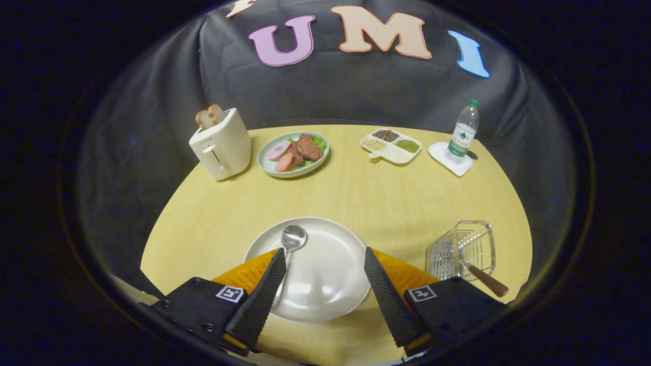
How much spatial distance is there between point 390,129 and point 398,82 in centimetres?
23.7

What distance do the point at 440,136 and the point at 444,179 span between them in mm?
287

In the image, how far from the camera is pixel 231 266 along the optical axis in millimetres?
263

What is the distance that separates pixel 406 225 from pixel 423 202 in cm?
7.9

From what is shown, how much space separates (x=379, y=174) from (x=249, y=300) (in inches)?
15.57

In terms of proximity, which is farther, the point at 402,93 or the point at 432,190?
the point at 402,93

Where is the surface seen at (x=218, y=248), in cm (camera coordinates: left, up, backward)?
(24.6, -16.7, -29.6)

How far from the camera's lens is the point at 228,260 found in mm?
274

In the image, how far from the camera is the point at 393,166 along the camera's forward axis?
1.369 feet

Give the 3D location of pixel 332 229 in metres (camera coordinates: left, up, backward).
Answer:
(-0.013, -0.097, -0.294)

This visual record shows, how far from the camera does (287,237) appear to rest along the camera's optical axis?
0.29m

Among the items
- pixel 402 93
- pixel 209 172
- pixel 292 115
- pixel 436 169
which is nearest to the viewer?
pixel 436 169

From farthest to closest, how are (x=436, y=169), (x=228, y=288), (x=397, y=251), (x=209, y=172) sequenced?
(x=209, y=172) → (x=436, y=169) → (x=397, y=251) → (x=228, y=288)

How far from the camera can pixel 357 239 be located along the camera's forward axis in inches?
10.31

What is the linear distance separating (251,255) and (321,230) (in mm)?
142

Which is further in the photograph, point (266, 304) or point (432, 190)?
point (432, 190)

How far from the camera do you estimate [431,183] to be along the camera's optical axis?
13.99 inches

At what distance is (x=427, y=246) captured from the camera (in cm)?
24.9

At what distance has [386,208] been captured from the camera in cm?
32.7

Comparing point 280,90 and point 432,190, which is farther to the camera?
point 280,90

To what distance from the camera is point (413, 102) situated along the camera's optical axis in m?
0.53

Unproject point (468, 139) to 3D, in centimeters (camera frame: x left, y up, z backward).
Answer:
(-38.1, 14.1, -31.1)

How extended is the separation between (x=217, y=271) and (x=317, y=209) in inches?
10.96
